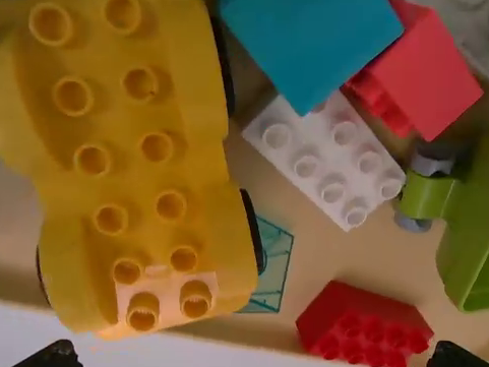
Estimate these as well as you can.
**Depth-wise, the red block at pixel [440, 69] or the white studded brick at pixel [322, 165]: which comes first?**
The red block

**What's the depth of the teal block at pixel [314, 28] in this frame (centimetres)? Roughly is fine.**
Roughly 10 centimetres

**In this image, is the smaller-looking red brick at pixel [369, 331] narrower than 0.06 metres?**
Yep

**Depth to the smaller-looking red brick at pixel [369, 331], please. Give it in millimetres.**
Roughly 187 millimetres

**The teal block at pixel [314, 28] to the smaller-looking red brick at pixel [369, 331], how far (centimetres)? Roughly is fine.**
Roughly 14 centimetres

